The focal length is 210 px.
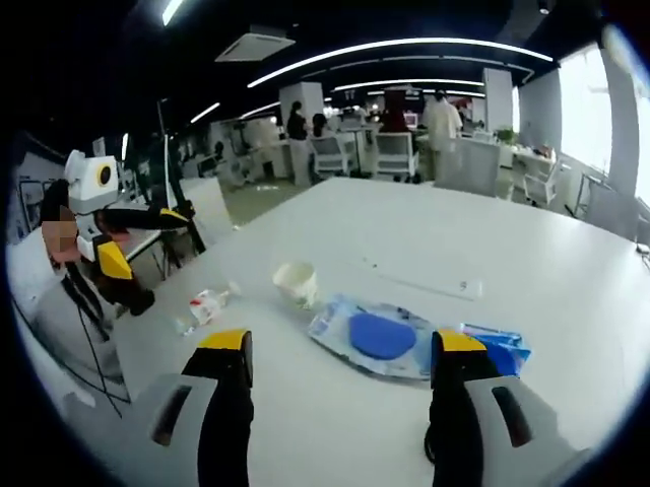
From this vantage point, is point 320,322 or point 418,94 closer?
point 320,322

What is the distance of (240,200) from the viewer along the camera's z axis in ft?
11.220

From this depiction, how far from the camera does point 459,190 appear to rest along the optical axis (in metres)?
1.261

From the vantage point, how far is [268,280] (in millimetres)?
464

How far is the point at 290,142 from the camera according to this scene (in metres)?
3.363

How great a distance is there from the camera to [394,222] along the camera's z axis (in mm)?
626

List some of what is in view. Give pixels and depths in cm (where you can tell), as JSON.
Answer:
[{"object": "cup", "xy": [297, 281]}, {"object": "power strip", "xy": [421, 282], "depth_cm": 40.3}, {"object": "small bottle", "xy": [206, 306], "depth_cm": 34.3}]

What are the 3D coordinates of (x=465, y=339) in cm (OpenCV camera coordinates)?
(6.4, 5.1, 8.3)

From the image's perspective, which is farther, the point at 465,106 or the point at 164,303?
the point at 465,106

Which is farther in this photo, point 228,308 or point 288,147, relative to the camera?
point 288,147

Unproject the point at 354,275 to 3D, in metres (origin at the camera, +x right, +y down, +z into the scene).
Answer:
(0.039, 0.082, 0.451)

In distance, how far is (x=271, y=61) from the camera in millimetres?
3182

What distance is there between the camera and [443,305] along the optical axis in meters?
0.341

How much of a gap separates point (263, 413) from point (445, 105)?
282.1cm

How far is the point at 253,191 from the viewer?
377.3 cm

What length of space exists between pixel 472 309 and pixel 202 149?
5.795 m

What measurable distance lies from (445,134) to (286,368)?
2661 millimetres

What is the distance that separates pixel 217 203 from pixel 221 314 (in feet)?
5.858
